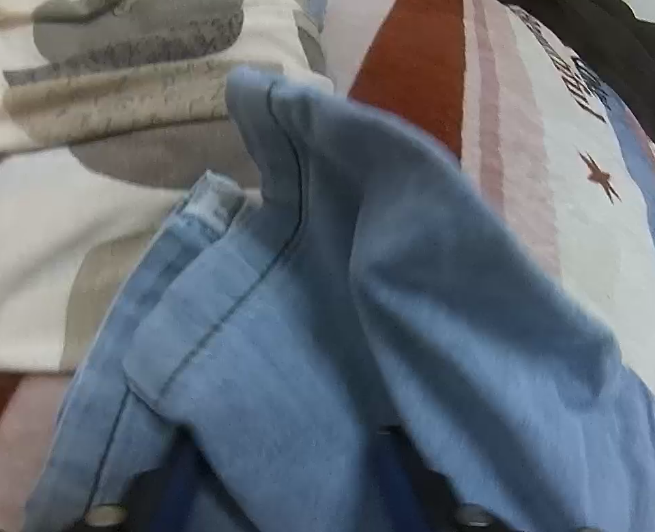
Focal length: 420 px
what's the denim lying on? the denim is lying on patterned bedding.
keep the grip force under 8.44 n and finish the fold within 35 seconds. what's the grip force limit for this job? 8.44 n
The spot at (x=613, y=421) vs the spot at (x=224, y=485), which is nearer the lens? The spot at (x=224, y=485).
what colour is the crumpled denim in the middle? light blue
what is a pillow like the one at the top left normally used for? it's normally used for resting your head on.
